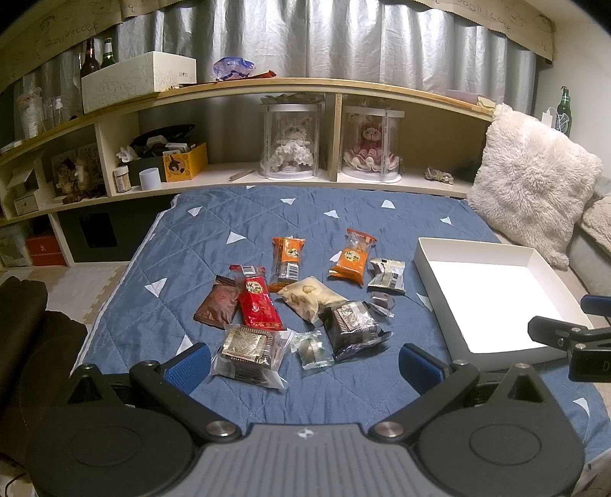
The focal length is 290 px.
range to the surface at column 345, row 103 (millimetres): 694
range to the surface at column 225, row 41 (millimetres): 703
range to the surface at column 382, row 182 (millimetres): 762
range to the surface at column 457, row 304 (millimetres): 435
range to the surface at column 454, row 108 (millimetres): 602
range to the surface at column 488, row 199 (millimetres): 640
